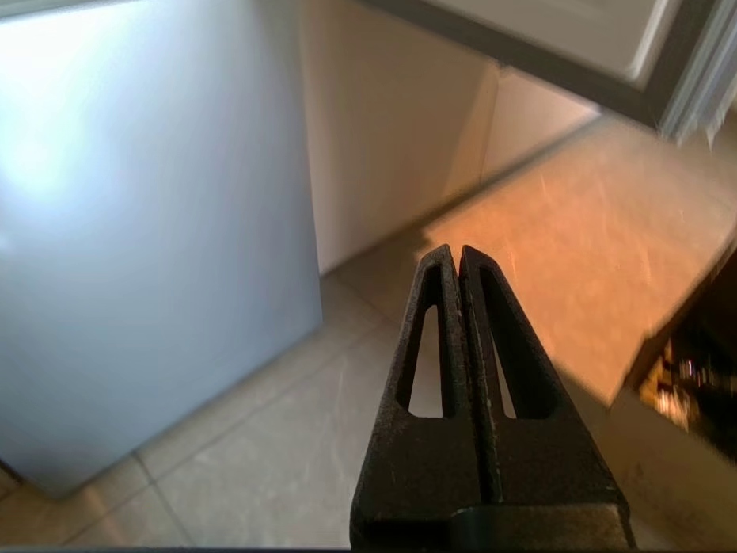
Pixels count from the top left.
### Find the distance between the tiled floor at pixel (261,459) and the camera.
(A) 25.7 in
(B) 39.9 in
B

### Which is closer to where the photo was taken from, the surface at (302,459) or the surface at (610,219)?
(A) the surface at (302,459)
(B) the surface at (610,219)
A

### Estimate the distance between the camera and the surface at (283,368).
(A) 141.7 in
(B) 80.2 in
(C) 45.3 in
C

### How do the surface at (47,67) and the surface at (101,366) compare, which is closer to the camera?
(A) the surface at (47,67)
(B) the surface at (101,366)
A

